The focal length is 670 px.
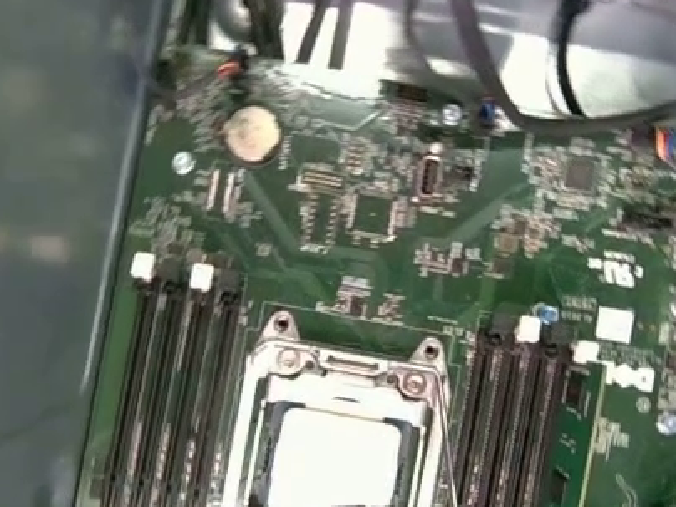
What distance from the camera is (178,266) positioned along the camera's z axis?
0.744 ft

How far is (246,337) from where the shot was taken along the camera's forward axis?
9.54 inches

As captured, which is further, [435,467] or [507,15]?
[507,15]

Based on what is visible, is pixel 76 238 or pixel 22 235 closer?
pixel 22 235

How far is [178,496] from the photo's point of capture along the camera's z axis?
0.779 ft

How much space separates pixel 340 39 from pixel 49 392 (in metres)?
0.168

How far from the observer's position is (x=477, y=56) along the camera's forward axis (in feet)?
0.660

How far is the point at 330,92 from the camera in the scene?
24.9 centimetres

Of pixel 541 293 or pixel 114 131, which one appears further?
pixel 541 293

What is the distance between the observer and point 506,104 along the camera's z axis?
0.222 m

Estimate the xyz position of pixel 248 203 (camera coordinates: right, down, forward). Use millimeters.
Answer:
(-33, -18, 245)

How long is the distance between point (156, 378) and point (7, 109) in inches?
4.57

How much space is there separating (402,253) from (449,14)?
9.9 cm

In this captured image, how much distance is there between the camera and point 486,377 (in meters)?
0.241

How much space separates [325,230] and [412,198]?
34mm

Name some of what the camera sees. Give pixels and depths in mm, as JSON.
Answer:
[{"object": "round coin battery", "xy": [250, 134], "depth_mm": 241}, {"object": "metal-framed socket", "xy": [340, 439], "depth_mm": 234}, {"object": "green motherboard", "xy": [499, 231], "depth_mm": 248}]

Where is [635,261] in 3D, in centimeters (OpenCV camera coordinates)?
(11.1, 0.3, 24.9)

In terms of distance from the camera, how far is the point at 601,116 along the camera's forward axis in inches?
10.43
